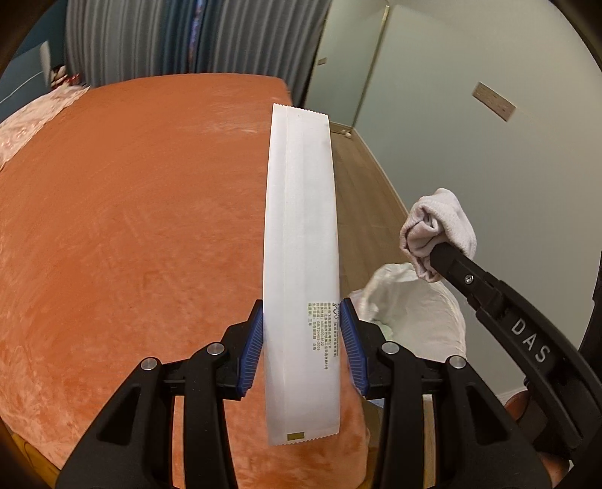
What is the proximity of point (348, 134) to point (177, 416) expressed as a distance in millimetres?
2164

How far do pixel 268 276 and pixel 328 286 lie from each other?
31 mm

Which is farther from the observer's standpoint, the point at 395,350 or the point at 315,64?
the point at 315,64

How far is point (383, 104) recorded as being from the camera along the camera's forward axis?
56.52 inches

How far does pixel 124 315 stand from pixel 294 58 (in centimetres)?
191.1

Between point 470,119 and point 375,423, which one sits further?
point 470,119

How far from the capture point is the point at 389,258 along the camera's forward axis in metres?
1.13

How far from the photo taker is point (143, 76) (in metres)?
1.16

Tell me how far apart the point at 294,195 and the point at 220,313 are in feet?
0.82

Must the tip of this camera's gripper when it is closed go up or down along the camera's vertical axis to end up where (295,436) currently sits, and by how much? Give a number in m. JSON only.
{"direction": "down", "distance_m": 0.068}

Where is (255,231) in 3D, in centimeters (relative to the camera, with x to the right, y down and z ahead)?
(-8.4, -2.3, 41.2)

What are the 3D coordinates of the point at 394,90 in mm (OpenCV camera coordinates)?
(658, -1097, 1286)

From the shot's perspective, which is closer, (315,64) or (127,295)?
(127,295)

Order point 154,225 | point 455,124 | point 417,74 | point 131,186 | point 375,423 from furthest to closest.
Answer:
point 417,74 → point 455,124 → point 375,423 → point 131,186 → point 154,225

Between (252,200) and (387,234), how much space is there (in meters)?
0.97

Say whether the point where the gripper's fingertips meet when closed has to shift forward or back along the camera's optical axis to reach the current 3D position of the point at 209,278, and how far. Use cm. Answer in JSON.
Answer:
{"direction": "forward", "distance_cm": 20.8}

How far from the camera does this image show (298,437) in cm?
9.2

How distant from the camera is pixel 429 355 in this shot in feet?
1.31

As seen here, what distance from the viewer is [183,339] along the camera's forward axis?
0.27 m

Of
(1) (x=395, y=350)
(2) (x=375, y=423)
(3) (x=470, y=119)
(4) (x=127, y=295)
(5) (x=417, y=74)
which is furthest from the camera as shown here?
(5) (x=417, y=74)

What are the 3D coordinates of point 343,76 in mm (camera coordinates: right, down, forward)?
(351, -1409, 1558)

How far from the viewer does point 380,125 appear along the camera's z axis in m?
1.51

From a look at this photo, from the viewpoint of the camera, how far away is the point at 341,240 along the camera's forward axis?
1.13 m

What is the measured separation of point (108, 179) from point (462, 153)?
53.42 inches

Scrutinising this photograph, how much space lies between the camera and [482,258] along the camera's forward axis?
2.585ft

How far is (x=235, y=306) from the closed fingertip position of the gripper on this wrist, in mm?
222

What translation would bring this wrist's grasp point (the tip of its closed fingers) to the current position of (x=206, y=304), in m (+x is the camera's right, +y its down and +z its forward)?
(-0.140, 0.054, 0.181)
